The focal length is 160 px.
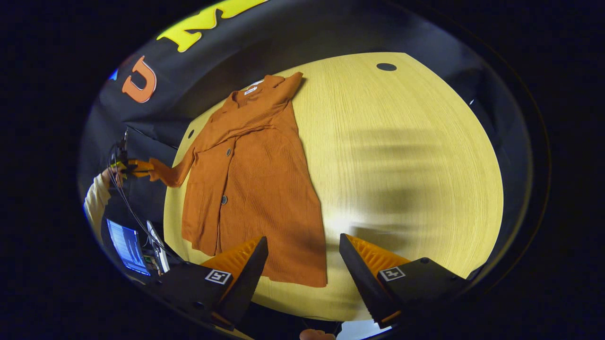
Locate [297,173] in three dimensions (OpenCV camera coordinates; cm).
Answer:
(-0.9, -0.1, 23.6)

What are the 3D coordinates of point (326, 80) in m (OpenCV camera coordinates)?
(0.057, -0.264, 0.309)

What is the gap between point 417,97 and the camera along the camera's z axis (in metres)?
0.193

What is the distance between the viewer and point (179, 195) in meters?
0.431

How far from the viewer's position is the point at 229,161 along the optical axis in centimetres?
31.8

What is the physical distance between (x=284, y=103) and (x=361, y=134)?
7.65 inches

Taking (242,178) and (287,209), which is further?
(242,178)

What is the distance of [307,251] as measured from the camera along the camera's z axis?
18.7 centimetres

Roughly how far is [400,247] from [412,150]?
0.500ft

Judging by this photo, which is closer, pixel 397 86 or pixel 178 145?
pixel 397 86

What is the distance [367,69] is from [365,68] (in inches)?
0.40

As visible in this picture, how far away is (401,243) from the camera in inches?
5.68

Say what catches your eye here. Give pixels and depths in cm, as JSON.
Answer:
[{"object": "tabletop", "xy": [401, 156], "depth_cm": 18.2}, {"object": "rust-orange ribbed garment", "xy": [255, 184], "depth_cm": 26.7}]

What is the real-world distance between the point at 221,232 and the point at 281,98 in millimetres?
358

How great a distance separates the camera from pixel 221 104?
53.0 cm

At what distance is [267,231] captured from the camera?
8.67 inches

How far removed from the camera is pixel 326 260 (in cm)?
17.8

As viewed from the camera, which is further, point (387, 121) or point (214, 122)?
point (214, 122)
